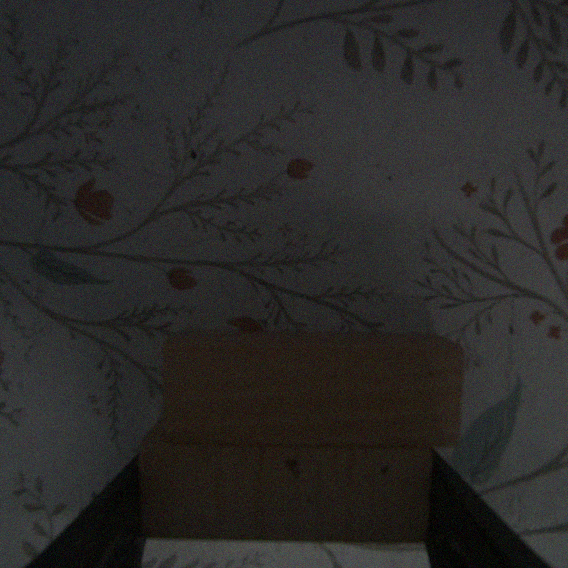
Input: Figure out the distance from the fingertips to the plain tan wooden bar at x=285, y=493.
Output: 0.012 metres
